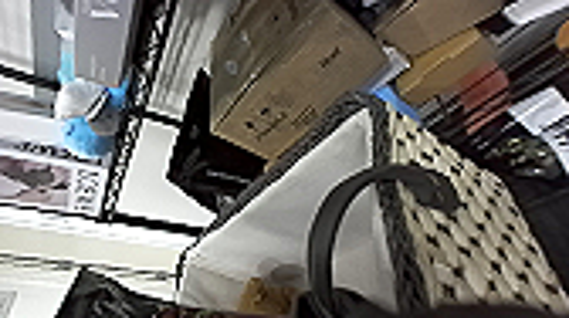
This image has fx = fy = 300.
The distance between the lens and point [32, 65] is sixty-nine centimetres.
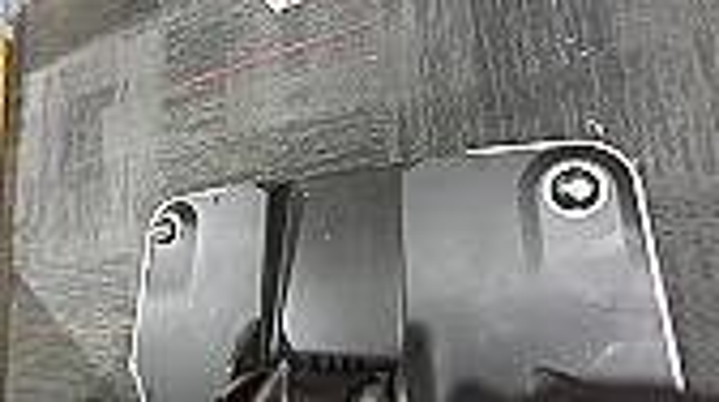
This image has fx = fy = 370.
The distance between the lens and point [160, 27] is one hundred three centimetres.
